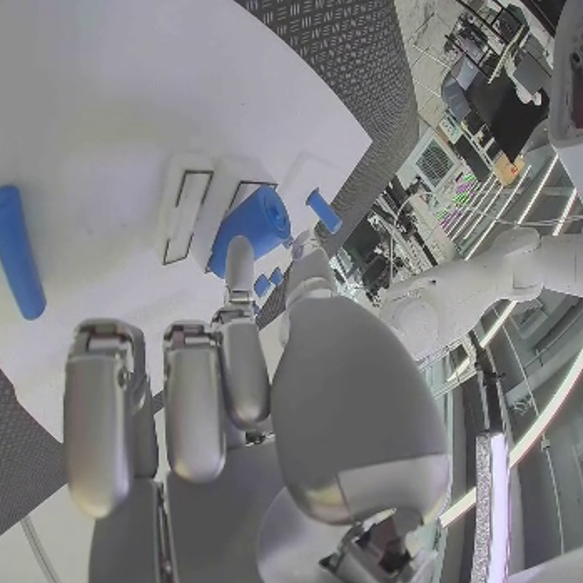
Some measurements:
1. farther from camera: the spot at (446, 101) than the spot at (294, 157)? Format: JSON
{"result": true}
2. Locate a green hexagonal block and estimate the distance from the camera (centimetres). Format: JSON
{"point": null, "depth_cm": null}
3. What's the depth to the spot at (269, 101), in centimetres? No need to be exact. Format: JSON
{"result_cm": 12}
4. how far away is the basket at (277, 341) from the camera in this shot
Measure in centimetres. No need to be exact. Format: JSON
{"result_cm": null}
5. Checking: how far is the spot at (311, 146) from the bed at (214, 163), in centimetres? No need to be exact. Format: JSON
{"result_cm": null}
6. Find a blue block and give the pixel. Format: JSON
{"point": [249, 228]}
